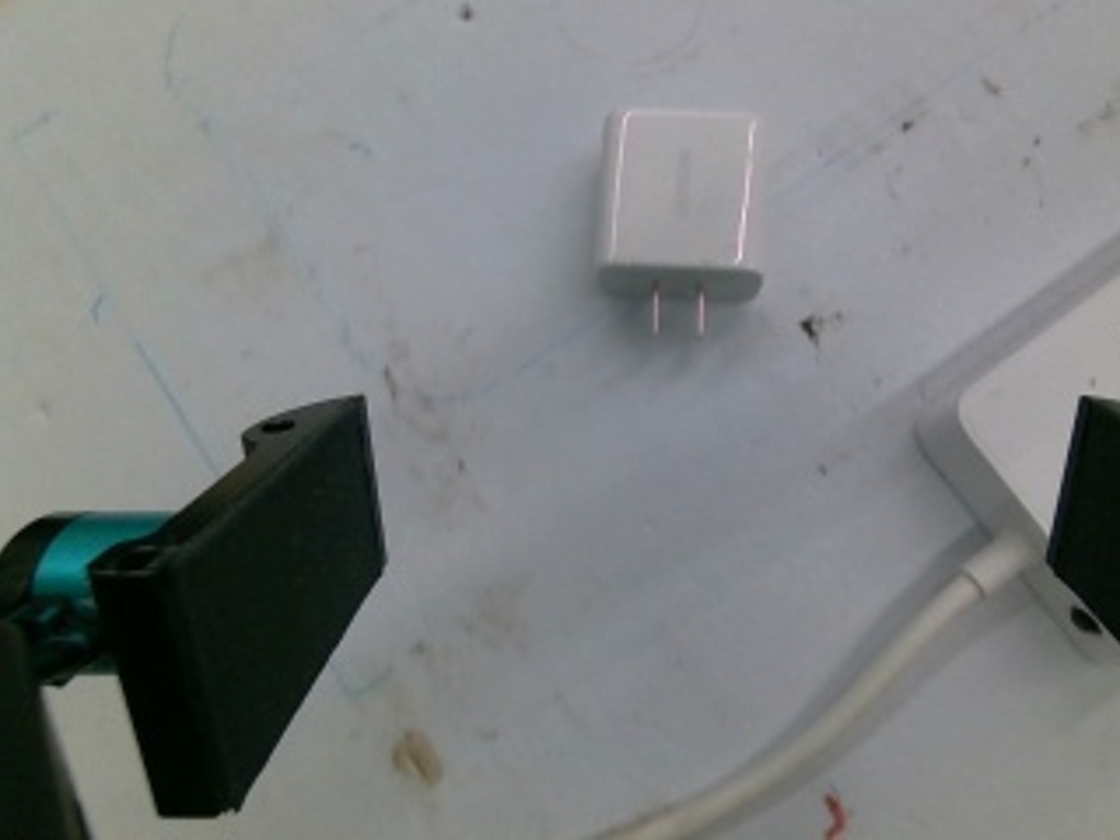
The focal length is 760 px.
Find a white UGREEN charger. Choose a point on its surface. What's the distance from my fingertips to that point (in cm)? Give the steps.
Where the fingertips would meet: pixel (712, 470), depth ≈ 11.4 cm
White UGREEN charger: pixel (680, 190), depth ≈ 20.8 cm
Ahead = object depth − fingertip depth = 20.8 − 11.4 = 9.4 cm
Right of the fingertips ≈ -0.1 cm
Down from the fingertips ≈ -7.0 cm
Distance = √(ahead² + right² + down²) = √(9.4² + (-0.1)² + (-7.0)²) = 11.7 cm
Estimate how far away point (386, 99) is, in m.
0.246
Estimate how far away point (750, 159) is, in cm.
21.0
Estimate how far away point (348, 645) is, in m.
0.212
